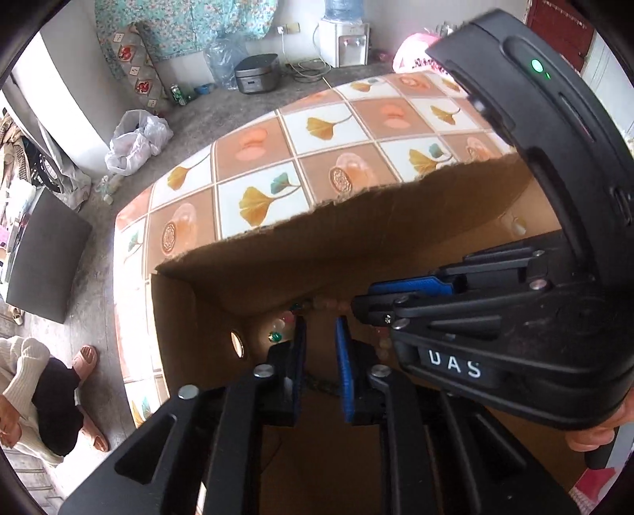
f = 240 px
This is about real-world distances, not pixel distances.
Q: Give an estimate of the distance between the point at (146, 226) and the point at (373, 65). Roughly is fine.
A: 69 inches
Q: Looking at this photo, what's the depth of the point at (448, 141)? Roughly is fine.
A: 10 inches
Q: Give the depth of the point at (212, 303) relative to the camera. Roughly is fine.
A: 5 inches
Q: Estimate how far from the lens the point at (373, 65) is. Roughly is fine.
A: 48 inches
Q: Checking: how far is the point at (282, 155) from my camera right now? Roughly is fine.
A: 10 inches
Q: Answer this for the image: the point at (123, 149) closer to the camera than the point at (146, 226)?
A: Nope
